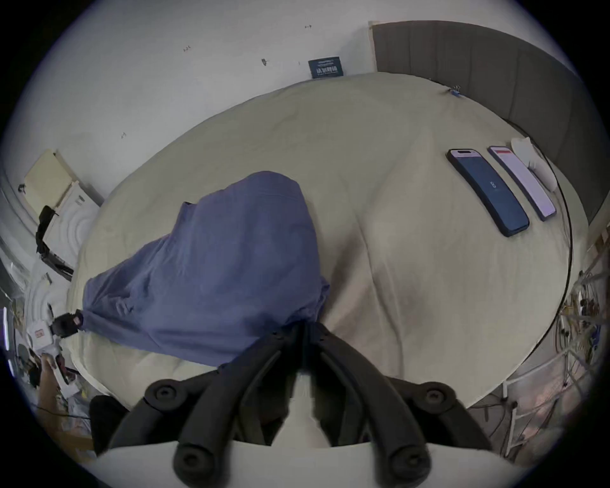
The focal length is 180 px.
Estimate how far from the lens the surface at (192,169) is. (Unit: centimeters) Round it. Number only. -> 32
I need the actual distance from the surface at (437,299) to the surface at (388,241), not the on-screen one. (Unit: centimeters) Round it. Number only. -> 7
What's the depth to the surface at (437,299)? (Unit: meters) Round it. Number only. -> 0.11
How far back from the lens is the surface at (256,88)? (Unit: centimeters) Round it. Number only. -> 70
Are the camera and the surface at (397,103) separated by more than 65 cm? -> no
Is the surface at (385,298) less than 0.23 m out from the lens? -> yes
